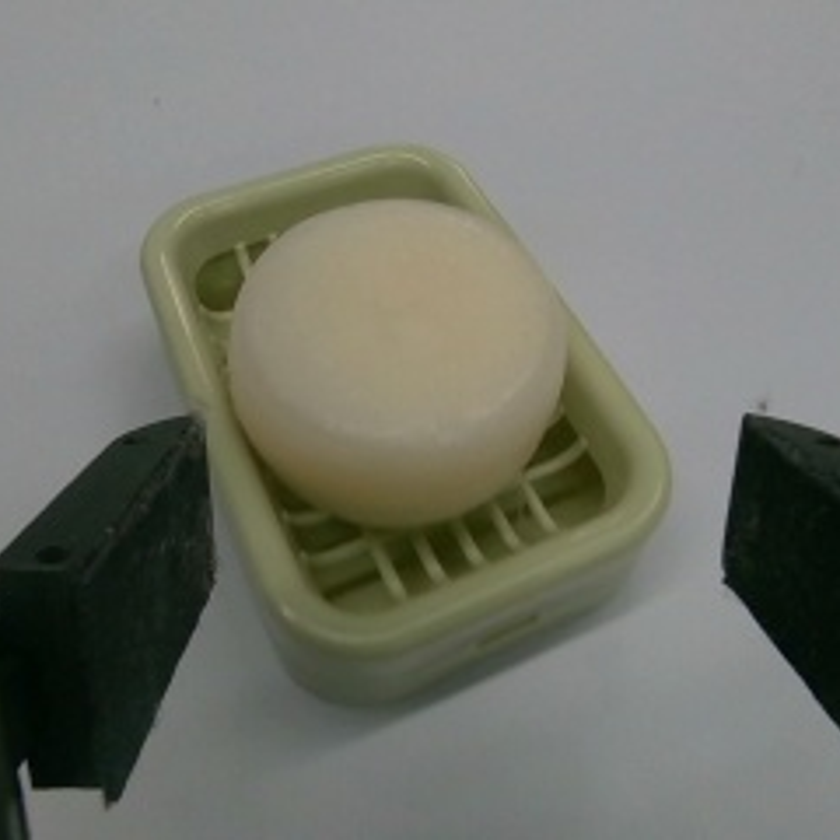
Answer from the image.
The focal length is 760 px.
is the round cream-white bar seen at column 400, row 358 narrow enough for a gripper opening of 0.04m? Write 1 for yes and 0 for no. 0
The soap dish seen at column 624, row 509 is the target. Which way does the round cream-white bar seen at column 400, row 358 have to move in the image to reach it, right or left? right
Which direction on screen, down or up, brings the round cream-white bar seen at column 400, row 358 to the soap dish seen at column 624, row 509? down
